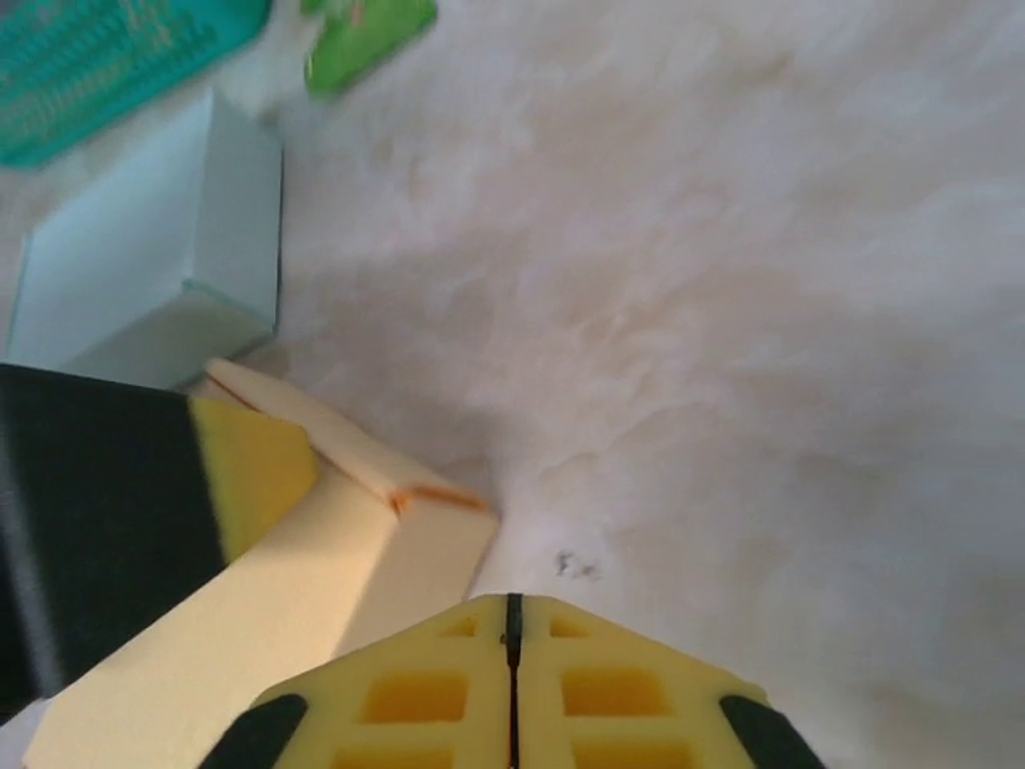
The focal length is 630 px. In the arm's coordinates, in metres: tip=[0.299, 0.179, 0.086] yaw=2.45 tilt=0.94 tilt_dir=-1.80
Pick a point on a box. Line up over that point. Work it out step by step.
Box: pixel (151, 276)
Spot straight below the gripper: (675, 627)
Error right in the picture ~ -0.185 m
Error up in the picture ~ 0.131 m
Picture right, in the arm's axes = (cos(yaw), sin(yaw)) = (cos(2.45), sin(2.45)) = (-0.770, 0.638)
Picture up, in the arm's axes = (-sin(yaw), cos(yaw)) = (-0.638, -0.770)
Move = error right * picture right + error up * picture up = -0.185 * (-0.770, 0.638) + 0.131 * (-0.638, -0.770) = (0.059, -0.219) m
New position = tip + move = (0.299, 0.179) + (0.059, -0.219) = (0.358, -0.040) m
Distance to move = sqrt(0.059**2 + (-0.219)**2) = 0.227 m
Lined up before moving (within 0.02 m)? 0.227 >= 0.02, so no
